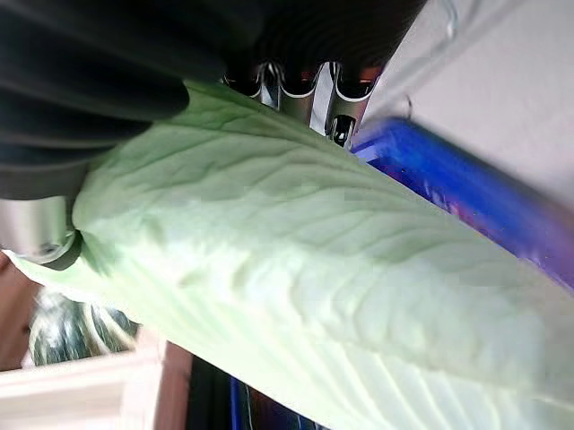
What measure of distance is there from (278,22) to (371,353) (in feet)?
0.28

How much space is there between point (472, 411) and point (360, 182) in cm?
6.9

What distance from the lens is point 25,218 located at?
7.0 centimetres

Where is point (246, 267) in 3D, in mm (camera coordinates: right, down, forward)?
(-7, 11, 78)

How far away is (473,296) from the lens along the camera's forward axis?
7.9cm

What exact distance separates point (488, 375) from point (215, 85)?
111 millimetres

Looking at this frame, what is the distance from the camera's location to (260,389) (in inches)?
3.70

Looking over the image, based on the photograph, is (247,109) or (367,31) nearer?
(367,31)

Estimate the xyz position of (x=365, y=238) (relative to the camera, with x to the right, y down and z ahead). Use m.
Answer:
(0.026, 0.003, 0.080)

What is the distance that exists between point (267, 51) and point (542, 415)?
113 millimetres

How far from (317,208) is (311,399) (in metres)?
0.06

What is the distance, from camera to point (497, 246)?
97 millimetres

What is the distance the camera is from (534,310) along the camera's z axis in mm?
78

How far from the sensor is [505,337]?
0.245ft

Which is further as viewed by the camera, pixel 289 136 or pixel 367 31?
pixel 289 136

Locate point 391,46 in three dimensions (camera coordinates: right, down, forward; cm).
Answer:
(3.2, -5.0, 7.8)

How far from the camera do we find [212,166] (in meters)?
0.08

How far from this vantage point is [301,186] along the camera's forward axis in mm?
83

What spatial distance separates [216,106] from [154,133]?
0.02m

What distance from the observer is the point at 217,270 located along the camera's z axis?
0.08 metres
